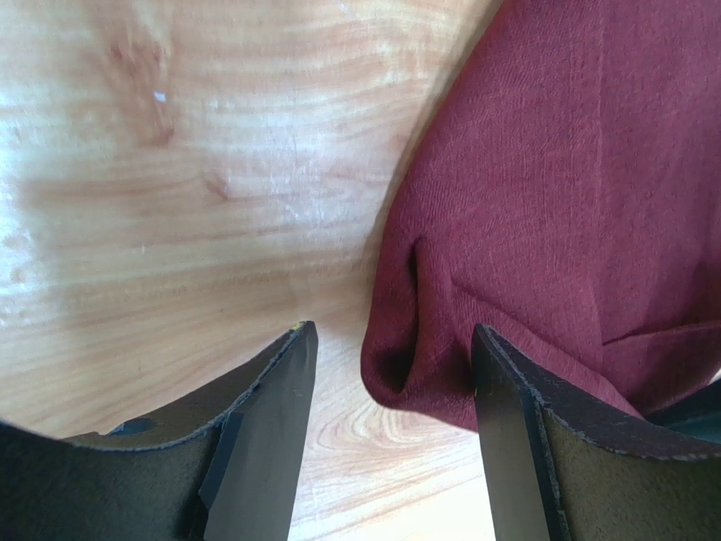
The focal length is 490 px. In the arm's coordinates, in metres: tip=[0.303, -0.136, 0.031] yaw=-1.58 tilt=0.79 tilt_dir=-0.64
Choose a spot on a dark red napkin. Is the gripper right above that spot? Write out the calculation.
Dark red napkin: at (567, 237)
Where the gripper would land: (362, 316)
Gap right in the picture ≈ 0.093 m
Gap up in the picture ≈ 0.020 m
Picture right, in the arm's axes = (cos(yaw), sin(yaw)) = (cos(-1.58), sin(-1.58)) = (-0.009, -1.000)
Picture up, in the arm's axes = (-sin(yaw), cos(yaw)) = (1.000, -0.009)
Move = gap right × picture right + gap up × picture up = 0.093 × (-0.009, -1.000) + 0.020 × (1.000, -0.009) = (0.019, -0.093) m
New position = tip + move = (0.303, -0.136) + (0.019, -0.093) = (0.322, -0.229) m
Distance to move = √(0.019² + (-0.093)²) = 0.095 m
Lined up (within 0.02 m)? 0.095 ≥ 0.02, so no
